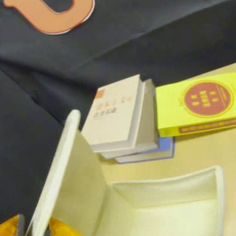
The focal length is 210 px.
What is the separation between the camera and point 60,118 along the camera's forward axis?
1105mm

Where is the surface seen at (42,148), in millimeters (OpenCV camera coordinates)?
(-368, 177, 991)

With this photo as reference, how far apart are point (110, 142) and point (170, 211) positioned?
255mm

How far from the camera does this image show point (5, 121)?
0.863 m

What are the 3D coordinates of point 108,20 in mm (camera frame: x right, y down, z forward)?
(-5, -411, 719)

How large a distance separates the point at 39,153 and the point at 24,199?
10.96 inches

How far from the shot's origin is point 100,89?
787mm

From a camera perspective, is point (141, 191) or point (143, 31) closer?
point (141, 191)

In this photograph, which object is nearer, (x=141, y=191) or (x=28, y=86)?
(x=141, y=191)

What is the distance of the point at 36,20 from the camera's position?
73.6cm

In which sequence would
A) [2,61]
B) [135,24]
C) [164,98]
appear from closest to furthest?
[164,98], [135,24], [2,61]

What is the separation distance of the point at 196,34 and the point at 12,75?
2.825ft

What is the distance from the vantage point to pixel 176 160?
1.791ft

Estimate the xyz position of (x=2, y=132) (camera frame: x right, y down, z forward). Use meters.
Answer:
(-0.514, 0.076, 0.848)

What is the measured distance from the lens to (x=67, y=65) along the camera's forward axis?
87.0cm

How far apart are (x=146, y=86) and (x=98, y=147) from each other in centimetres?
26.7

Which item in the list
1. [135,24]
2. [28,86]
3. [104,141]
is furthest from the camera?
[28,86]

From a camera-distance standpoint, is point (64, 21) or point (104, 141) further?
point (64, 21)

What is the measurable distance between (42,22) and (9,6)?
0.565 ft

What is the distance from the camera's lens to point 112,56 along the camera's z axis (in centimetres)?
82.2

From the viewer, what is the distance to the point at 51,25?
75.2 cm

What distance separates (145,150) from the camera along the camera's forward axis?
566 mm

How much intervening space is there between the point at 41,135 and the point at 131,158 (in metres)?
0.577
